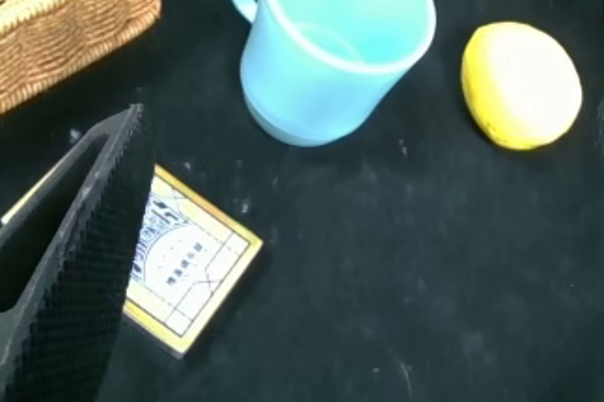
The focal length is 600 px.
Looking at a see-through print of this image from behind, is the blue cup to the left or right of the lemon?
right
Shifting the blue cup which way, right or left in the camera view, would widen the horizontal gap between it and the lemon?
left
